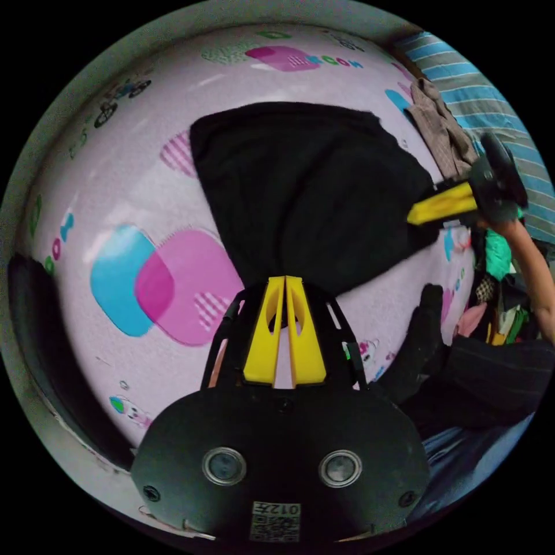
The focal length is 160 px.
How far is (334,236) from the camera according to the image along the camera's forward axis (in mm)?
181

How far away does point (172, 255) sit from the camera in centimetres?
15.1

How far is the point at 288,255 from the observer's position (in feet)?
0.585

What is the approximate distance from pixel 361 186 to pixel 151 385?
416mm

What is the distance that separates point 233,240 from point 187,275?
0.209ft

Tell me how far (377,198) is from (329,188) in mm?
75

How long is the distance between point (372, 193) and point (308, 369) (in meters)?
0.224

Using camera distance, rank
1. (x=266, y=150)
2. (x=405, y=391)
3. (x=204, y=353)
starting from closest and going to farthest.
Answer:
(x=266, y=150)
(x=204, y=353)
(x=405, y=391)

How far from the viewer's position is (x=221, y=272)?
167 millimetres

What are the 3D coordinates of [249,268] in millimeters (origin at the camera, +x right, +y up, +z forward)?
(-32, 15, 170)

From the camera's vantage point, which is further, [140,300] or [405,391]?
[405,391]

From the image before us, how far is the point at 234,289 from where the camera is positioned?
0.568ft

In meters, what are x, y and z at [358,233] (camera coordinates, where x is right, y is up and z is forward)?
(0.099, 0.061, 0.186)

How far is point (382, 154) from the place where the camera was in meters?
0.168

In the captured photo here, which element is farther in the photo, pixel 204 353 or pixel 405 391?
pixel 405 391

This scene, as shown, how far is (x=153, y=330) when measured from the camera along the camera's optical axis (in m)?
0.160

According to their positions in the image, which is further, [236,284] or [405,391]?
[405,391]

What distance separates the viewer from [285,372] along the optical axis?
0.215 metres

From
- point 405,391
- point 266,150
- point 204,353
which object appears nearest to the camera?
point 266,150

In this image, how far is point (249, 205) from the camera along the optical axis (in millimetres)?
159

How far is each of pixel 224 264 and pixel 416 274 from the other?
0.328 meters

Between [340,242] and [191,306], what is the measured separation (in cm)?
18.8

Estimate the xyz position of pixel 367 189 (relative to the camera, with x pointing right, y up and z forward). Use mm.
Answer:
(117, 123, 177)
